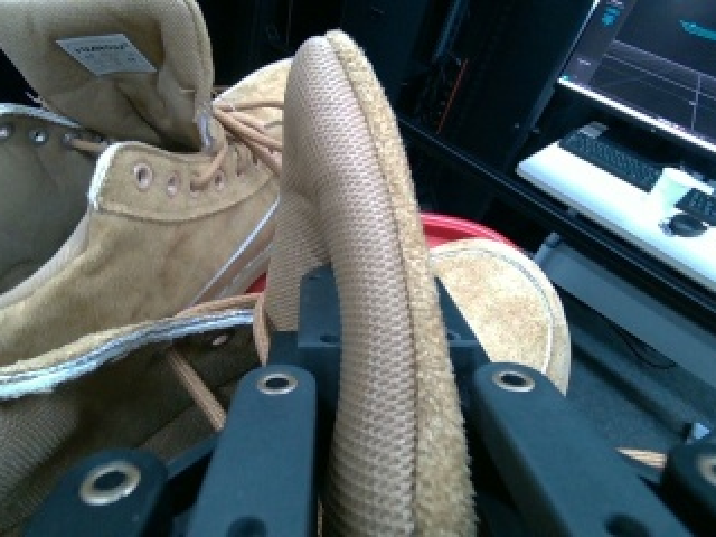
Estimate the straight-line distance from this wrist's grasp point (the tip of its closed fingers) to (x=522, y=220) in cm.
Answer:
218.7

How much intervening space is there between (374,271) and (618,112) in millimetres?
1635

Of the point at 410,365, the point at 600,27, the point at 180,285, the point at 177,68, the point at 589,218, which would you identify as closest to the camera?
the point at 410,365

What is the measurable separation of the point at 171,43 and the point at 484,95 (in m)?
1.846

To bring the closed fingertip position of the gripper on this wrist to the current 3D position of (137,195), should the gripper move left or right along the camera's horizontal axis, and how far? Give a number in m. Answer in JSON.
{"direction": "left", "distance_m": 0.078}

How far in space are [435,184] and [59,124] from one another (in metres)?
2.085

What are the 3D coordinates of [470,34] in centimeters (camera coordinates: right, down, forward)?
(42.6, -88.8, 186.9)

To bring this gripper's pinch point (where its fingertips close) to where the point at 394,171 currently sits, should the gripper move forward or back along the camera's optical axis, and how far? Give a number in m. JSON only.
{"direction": "back", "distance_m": 0.029}

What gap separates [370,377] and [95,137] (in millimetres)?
215

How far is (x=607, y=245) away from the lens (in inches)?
43.20

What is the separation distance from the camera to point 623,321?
1.685 meters

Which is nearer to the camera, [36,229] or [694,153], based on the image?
[36,229]

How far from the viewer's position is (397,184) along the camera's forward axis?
0.083m

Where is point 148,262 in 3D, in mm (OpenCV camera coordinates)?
(-79, -2, 179)

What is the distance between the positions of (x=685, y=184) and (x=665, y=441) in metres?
0.950

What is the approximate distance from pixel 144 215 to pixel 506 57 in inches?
71.38

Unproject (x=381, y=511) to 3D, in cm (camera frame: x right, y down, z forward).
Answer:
(0.3, 3.1, 6.2)

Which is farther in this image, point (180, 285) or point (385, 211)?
point (180, 285)

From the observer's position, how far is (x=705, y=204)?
1290 millimetres

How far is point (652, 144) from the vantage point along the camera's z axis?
1456 millimetres

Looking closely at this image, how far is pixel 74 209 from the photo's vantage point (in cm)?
23.1

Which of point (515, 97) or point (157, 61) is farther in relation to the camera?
point (515, 97)

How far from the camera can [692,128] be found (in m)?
1.365

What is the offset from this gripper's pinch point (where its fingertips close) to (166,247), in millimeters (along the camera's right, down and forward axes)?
(-76, -15, 73)

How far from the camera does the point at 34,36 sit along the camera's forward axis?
174 millimetres

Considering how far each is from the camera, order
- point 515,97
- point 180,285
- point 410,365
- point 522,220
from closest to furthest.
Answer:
point 410,365
point 180,285
point 515,97
point 522,220

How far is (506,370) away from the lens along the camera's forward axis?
0.075m
